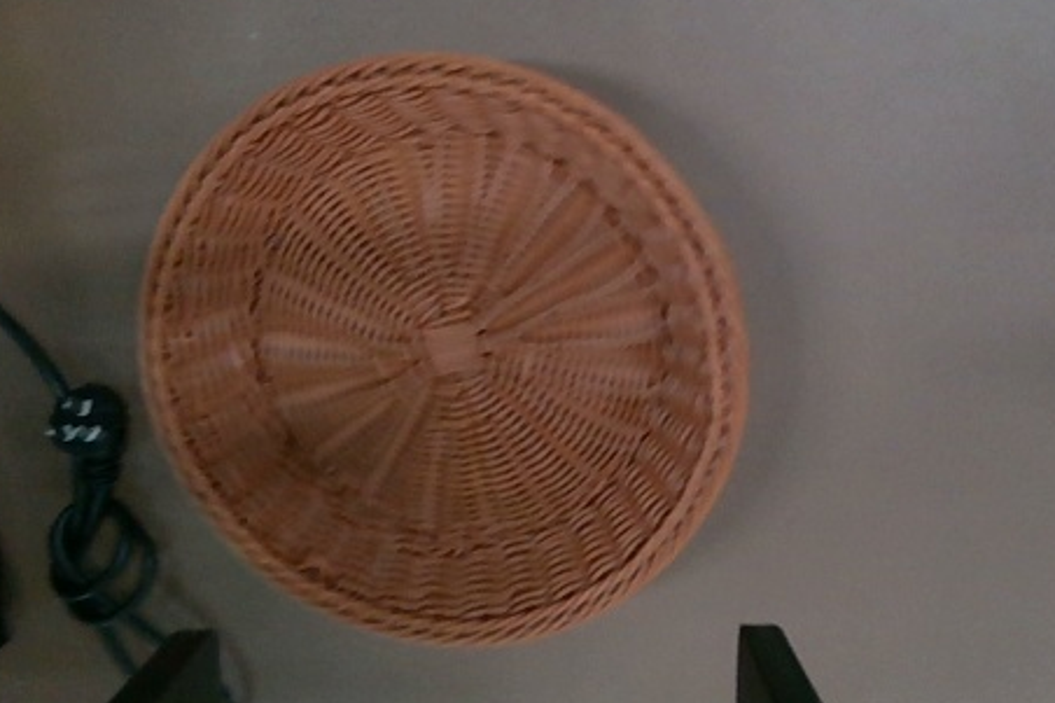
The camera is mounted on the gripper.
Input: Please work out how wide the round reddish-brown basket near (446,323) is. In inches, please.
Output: 11.4 in
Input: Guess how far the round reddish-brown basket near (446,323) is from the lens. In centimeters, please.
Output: 46.5 cm
